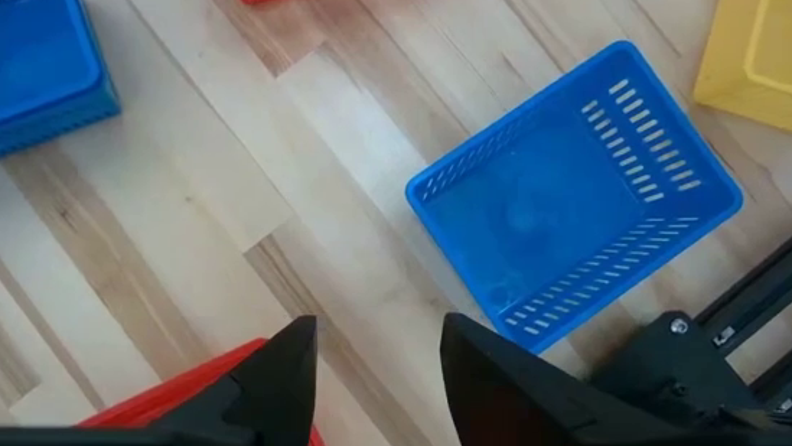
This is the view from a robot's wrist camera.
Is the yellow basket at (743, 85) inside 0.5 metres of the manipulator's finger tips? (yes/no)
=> Yes
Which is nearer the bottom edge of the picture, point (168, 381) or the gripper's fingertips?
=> Point (168, 381)
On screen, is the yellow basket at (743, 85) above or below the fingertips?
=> Above
